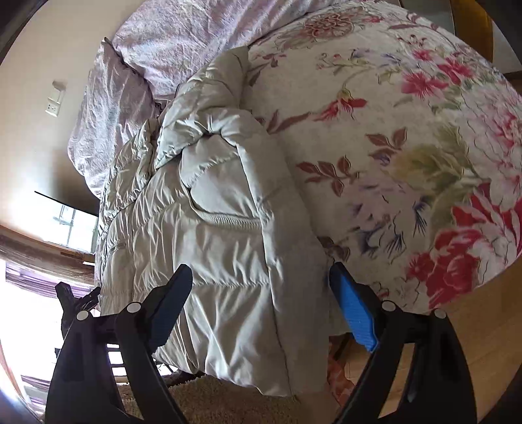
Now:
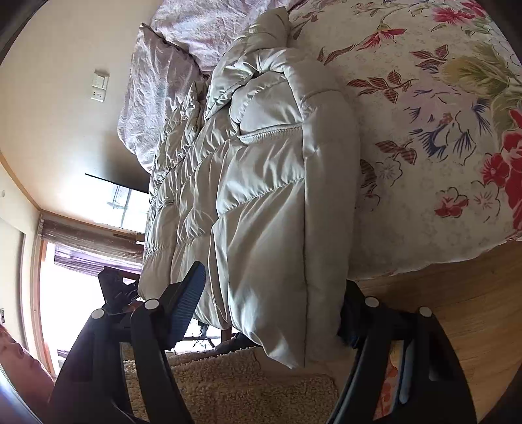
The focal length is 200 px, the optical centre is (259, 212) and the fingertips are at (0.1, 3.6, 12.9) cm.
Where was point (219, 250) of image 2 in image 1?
[191, 319]
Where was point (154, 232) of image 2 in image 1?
[109, 274]
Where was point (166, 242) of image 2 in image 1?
[124, 288]
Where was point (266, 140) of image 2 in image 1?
[227, 230]
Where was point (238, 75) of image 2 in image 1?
[188, 132]
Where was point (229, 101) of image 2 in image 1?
[177, 155]
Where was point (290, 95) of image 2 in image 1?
[246, 186]
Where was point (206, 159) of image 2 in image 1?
[157, 215]
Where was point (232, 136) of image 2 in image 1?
[182, 198]
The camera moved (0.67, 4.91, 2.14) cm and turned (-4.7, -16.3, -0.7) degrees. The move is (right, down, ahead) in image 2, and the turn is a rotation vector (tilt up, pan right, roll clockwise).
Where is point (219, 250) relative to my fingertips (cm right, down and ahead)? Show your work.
Same point in image 1: (191, 319)
Lens distortion: too large to triangulate
Estimated depth ≈ 13.1 cm
Right of the camera = (x - centre x) × depth / focal length = (219 - 259) × 13.1 / 200 = -2.6 cm
Down from the camera = (y - centre y) × depth / focal length = (250 - 212) × 13.1 / 200 = 2.5 cm
From the fingertips = (right, down, depth) - fingertips = (-2.6, 2.5, 13.1) - (0.1, 3.6, 12.9) = (-2.7, -1.1, 0.2) cm
If I closed now, would that point be between the fingertips? maybe
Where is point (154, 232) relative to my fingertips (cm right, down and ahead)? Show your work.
Same point in image 1: (109, 274)
Lens distortion: too large to triangulate
Estimated depth ≈ 31.3 cm
Right of the camera ≈ -18.3 cm
Down from the camera ≈ 3.5 cm
From the fingertips = (right, down, depth) - fingertips = (-18.3, 3.5, 31.3) - (0.1, 3.6, 12.9) = (-18.4, -0.1, 18.4) cm
If I closed now, would that point be between the fingertips? no
